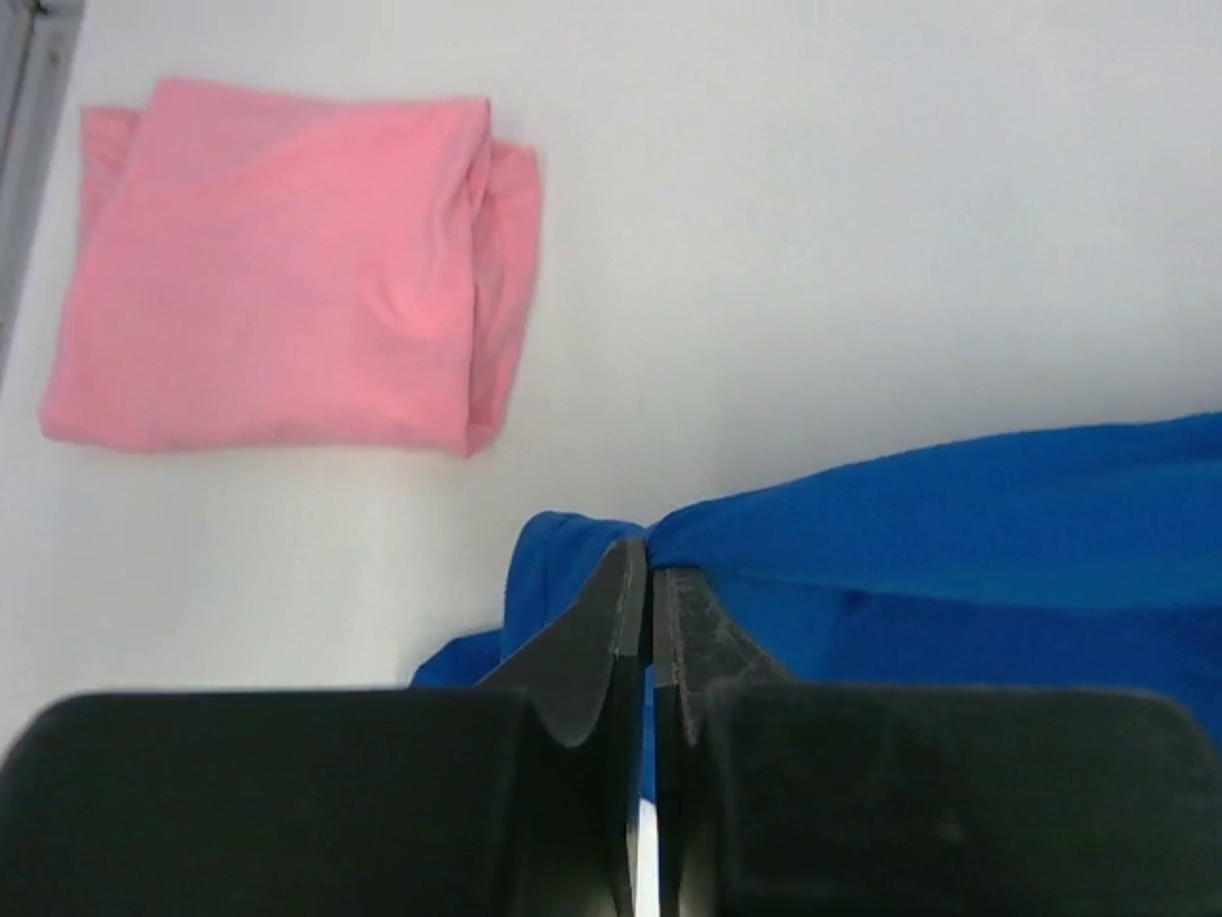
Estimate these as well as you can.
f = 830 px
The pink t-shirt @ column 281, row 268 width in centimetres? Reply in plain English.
It's about 24.1 centimeters across.
